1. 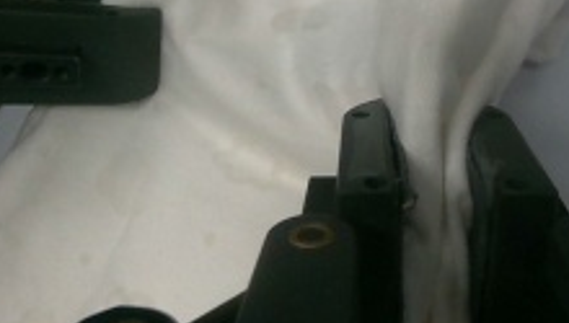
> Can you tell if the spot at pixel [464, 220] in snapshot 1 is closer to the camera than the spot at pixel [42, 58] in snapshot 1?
yes
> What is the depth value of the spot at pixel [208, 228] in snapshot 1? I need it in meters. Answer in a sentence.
As far as I can tell, the spot at pixel [208, 228] in snapshot 1 is 0.105 meters from the camera.
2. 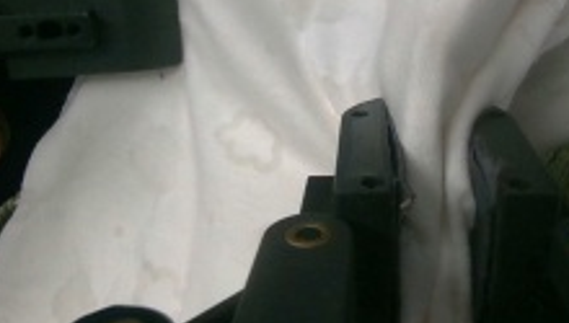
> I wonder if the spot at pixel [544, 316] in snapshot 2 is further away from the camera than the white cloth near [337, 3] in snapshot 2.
no
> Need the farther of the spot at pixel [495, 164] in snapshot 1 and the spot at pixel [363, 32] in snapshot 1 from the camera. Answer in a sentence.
Of the spot at pixel [495, 164] in snapshot 1 and the spot at pixel [363, 32] in snapshot 1, the one with the larger depth is the spot at pixel [363, 32] in snapshot 1.
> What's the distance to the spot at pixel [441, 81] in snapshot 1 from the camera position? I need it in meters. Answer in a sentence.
The range from the camera to the spot at pixel [441, 81] in snapshot 1 is 0.083 meters.
